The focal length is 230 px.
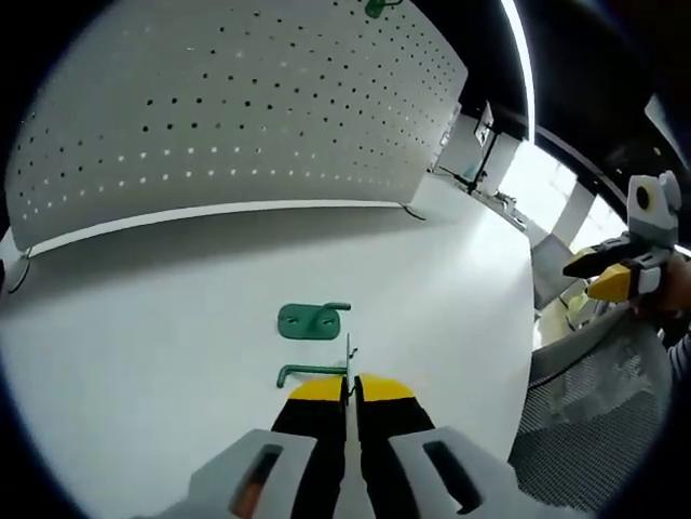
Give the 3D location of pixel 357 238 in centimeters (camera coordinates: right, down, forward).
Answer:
(1.3, -3.7, 29.3)

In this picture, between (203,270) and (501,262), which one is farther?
(501,262)

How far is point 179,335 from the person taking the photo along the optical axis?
112 millimetres

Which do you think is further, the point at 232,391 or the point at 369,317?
the point at 369,317

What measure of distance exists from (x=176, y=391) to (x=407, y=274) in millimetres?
251

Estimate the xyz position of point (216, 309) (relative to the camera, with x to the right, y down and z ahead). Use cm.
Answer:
(-9.2, 3.0, 14.0)

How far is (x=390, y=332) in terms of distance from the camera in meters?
0.18

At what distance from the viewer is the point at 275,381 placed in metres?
0.12

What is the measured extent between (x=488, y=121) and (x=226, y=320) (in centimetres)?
239.9

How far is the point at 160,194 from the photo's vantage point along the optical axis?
16.7 centimetres

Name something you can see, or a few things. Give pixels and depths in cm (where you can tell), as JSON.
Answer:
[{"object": "bench", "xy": [162, 324], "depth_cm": 11.1}, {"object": "thin wire hook", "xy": [313, 371]}, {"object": "green mounting plate", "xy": [312, 319], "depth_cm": 15.4}]

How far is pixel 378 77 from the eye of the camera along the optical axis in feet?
0.75

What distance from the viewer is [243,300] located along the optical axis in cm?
15.6

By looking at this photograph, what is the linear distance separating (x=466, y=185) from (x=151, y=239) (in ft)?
7.28

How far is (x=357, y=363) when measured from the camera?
0.15m

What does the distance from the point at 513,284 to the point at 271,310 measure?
1.509 ft

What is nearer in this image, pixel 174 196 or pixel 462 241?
pixel 174 196

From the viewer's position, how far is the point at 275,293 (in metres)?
0.17
